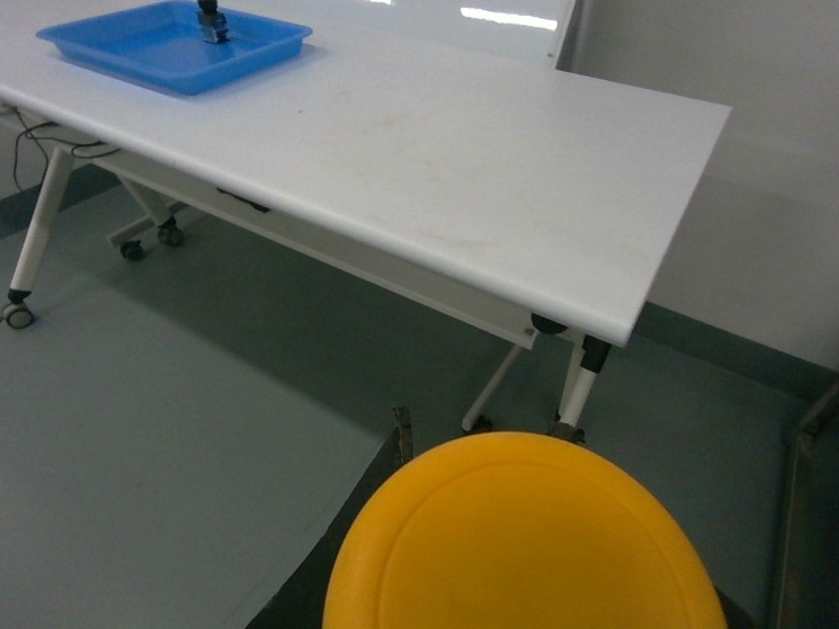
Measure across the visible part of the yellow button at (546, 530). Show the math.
True size ≈ 4.5 cm
Edges: (349, 530), (681, 530)
Size in pixels = 681 - 349 = 332 px
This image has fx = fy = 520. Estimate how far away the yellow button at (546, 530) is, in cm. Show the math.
Distance = focal length · true size / size in pixels = 520 · 4.5 / 332 = 7.0 cm
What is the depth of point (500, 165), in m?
0.557
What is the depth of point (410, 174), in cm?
53.8
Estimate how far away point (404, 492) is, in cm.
7.4
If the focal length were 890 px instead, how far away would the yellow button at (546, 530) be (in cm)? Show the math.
Distance = focal length · true size / size in pixels = 890 · 4.5 / 332 = 12.1 cm
